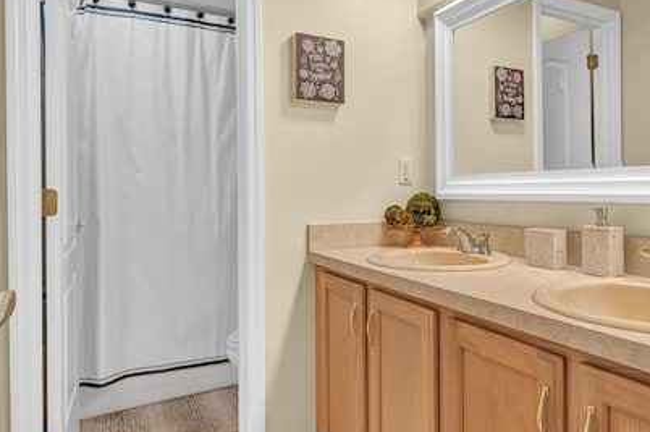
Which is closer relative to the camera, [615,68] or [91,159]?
[615,68]

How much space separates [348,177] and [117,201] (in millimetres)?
1339

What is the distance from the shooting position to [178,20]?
111 inches

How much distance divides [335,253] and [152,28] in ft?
5.58

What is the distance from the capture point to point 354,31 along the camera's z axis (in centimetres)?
207

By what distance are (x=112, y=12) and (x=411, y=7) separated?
1535 millimetres

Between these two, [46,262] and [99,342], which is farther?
[99,342]

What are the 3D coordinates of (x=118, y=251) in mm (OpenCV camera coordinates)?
(-1042, 178, 2777)

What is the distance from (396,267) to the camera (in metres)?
1.50

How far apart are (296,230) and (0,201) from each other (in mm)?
925

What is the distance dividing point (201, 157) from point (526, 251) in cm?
195

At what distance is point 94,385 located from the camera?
269 cm

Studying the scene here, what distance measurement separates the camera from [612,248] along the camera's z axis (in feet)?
4.17

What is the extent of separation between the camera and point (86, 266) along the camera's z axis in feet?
8.98

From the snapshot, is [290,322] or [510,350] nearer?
[510,350]

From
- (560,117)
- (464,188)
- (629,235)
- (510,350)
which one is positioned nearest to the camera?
(510,350)

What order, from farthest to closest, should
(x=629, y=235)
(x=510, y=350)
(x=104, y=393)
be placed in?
(x=104, y=393) > (x=629, y=235) > (x=510, y=350)

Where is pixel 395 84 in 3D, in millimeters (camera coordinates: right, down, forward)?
(317, -579, 2164)

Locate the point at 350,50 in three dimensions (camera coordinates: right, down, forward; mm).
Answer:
(112, -689, 2063)

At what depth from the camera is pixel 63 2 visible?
186 centimetres

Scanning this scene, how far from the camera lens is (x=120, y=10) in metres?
2.68

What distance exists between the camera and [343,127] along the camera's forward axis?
6.76 ft

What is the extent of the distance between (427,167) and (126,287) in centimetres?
169
